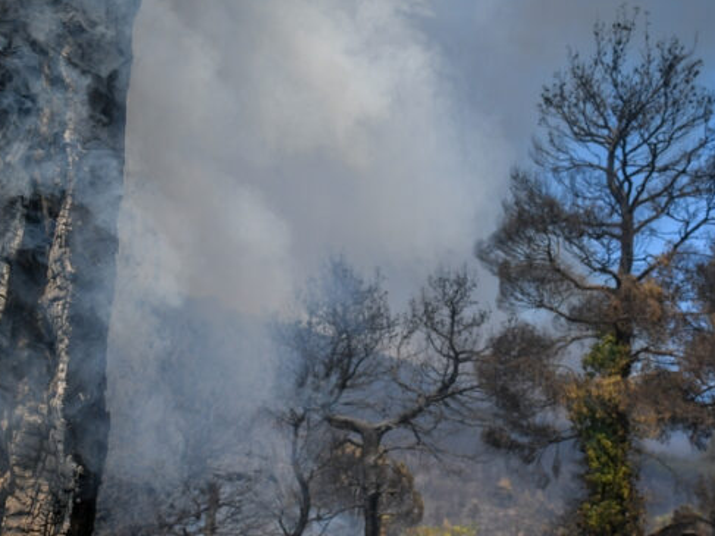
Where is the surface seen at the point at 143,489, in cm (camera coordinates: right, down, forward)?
(-301, 314, 1380)

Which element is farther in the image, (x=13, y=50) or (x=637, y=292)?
(x=637, y=292)

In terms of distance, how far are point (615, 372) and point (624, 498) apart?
8.26ft

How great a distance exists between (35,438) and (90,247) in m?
1.17

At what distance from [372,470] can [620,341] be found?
28.6 feet

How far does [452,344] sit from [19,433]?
20.9 meters

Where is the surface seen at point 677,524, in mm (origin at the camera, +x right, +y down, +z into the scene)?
(9954, 7989, 29185)

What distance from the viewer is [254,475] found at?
57.2ft

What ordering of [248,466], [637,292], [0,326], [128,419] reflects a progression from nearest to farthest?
[0,326] < [128,419] < [637,292] < [248,466]

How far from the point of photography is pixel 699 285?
20.0m

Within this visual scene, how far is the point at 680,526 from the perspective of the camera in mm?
29176

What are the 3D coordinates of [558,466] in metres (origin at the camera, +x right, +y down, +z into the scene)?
(4.44, 4.37, 20.94)

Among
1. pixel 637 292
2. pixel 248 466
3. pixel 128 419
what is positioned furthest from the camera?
pixel 248 466

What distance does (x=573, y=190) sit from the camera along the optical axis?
21518mm

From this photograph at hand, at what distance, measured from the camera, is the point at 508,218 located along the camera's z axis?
22.1 meters

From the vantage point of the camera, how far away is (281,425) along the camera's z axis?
77.5 feet

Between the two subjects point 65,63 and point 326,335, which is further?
point 326,335

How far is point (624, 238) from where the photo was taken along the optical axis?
20536 millimetres

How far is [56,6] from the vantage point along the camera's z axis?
19.0 feet

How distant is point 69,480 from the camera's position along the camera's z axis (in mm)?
5292

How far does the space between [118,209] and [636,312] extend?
49.2 feet

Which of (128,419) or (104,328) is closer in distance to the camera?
(104,328)

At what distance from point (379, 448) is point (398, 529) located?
28.5 metres
